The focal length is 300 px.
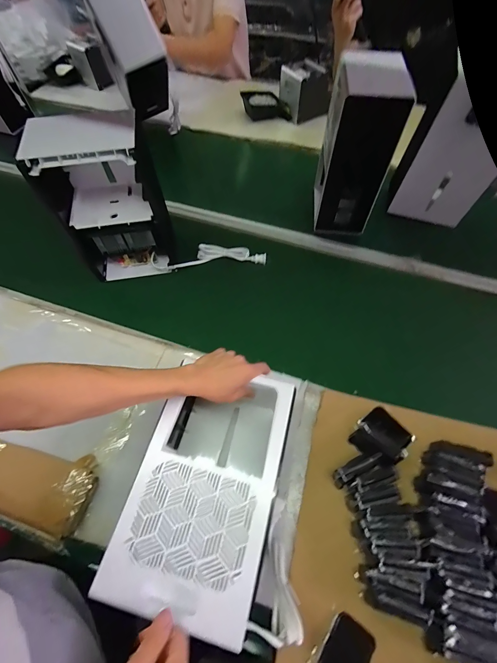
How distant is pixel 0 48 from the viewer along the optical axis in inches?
45.75

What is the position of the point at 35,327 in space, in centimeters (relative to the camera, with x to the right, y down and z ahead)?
(-53.8, -1.1, 76.4)

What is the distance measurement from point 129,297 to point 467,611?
2.948 ft

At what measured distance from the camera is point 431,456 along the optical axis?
0.539 metres

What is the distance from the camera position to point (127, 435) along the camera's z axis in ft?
2.031

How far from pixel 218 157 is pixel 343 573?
1.251 meters

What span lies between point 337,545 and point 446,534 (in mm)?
173

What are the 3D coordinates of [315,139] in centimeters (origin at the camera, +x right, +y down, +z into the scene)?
(24.2, -69.3, 109.0)

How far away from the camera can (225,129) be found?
1.184 meters

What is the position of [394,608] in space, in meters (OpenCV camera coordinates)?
(0.212, 0.401, 0.437)

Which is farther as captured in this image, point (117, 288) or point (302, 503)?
point (117, 288)

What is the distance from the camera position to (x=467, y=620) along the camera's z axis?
42.4 cm

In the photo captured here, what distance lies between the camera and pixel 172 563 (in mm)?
397

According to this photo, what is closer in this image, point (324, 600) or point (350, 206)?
point (324, 600)

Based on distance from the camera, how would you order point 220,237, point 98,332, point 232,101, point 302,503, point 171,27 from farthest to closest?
1. point 171,27
2. point 232,101
3. point 220,237
4. point 98,332
5. point 302,503

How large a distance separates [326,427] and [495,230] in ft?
2.500

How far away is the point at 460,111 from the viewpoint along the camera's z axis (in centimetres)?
68.8

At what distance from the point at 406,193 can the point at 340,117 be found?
0.340m

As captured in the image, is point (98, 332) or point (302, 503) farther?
point (98, 332)

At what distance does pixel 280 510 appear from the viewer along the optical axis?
1.764 feet

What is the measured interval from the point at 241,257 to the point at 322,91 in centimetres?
74.7

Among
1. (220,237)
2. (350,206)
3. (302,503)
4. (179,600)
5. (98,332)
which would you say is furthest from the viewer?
(220,237)

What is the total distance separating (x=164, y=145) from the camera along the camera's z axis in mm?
1049
